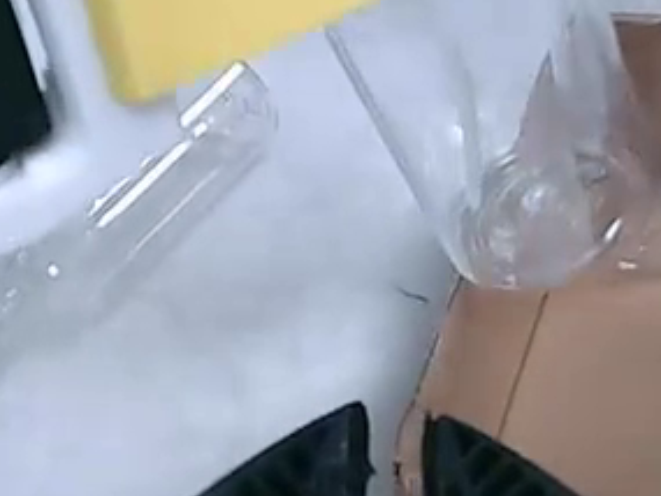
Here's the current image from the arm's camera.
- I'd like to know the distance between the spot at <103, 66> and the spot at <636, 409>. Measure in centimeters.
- 18.2 cm.
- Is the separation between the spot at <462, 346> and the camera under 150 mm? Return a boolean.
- False
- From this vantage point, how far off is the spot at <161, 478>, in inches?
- 10.9 in.
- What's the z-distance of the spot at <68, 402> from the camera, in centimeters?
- 30.2 cm.
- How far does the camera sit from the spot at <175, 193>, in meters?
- 0.353 m.
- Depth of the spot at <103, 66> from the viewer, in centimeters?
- 10.4 cm.
